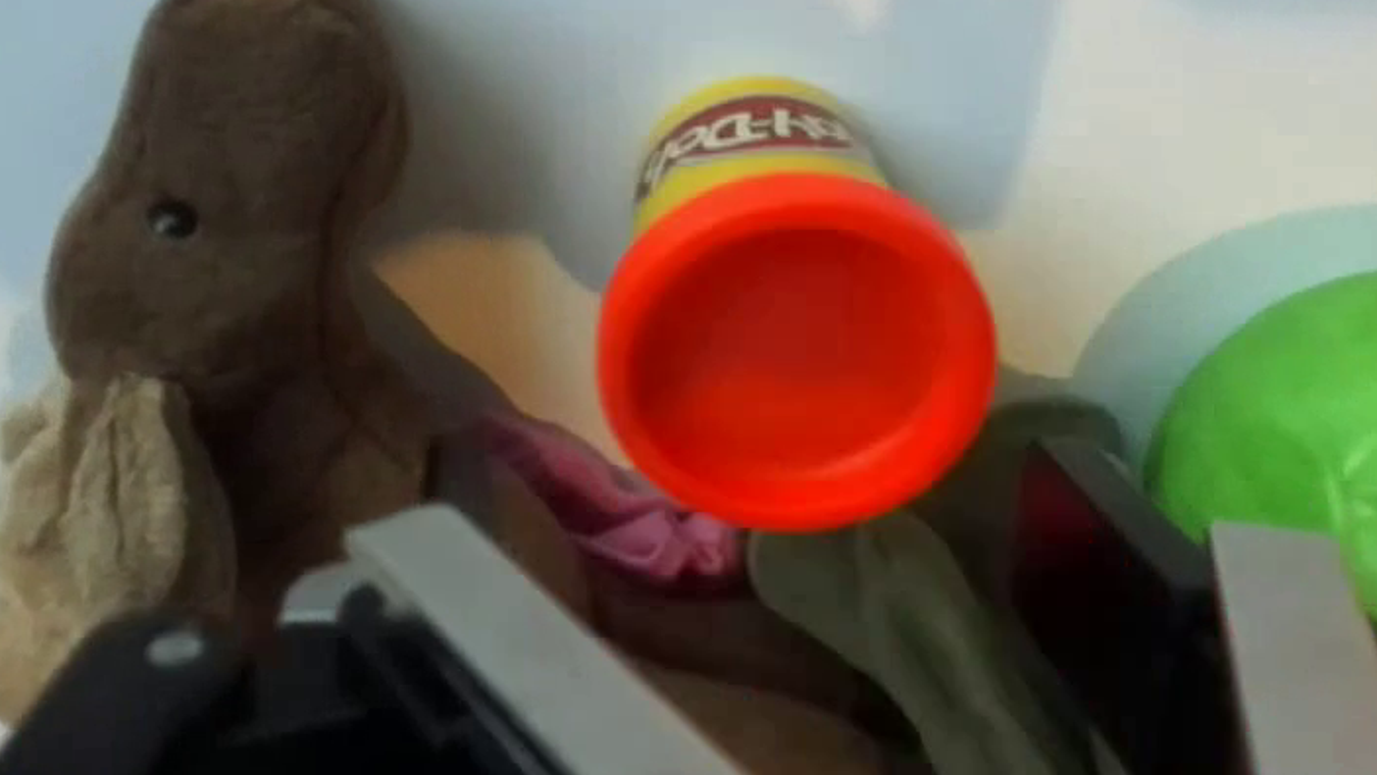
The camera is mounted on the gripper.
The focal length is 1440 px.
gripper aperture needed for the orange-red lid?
approx. 2.1 in
